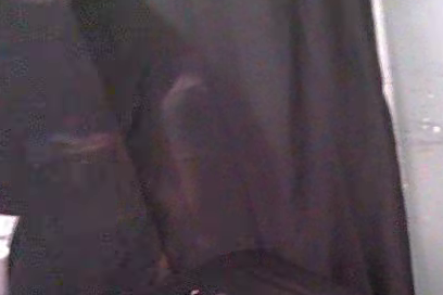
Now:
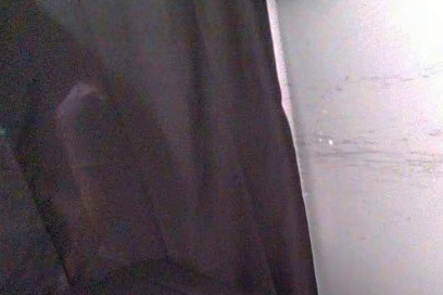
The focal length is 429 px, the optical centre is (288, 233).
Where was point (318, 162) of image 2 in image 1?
[422, 150]
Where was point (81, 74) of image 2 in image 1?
[185, 67]
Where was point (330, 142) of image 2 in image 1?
[436, 129]
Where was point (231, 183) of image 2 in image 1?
[328, 174]
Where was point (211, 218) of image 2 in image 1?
[306, 209]
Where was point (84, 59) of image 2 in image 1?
[187, 52]
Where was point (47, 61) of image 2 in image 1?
[154, 56]
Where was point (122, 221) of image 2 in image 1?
[220, 212]
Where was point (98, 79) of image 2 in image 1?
[200, 71]
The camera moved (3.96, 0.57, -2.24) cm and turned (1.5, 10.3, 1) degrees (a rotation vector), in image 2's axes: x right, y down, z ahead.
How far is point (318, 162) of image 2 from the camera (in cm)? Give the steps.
Same point in image 1: (422, 150)
Lens distortion: small
Corrected for the turn = (422, 150) rotated by (-1.5, -10.3, -1) degrees = (339, 163)
Shift in x = 339 − 318 = 21 px
Pixels from centre = 339 − 288 = 51 px
Depth = (focal length × move right − pixels from centre × move ahead) ÷ shift = (429 × 3.96 − 51 × (-2.24)) ÷ 21 = (1698.84 − (-114.24)) ÷ 21 = 1813.08 ÷ 21 = 86.3 cm
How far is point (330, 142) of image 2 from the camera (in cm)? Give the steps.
Same point in image 1: (436, 129)
Lens distortion: small
Corrected for the turn = (436, 129) rotated by (-1.5, -10.3, -1) degrees = (352, 143)
Shift in x = 352 − 330 = 22 px
Pixels from centre = 352 − 288 = 64 px
Depth = (focal length × move right − pixels from centre × move ahead) ÷ shift = (429 × 3.96 − 64 × (-2.24)) ÷ 22 = (1698.84 − (-143.36)) ÷ 22 = 1842.2 ÷ 22 = 83.7 cm
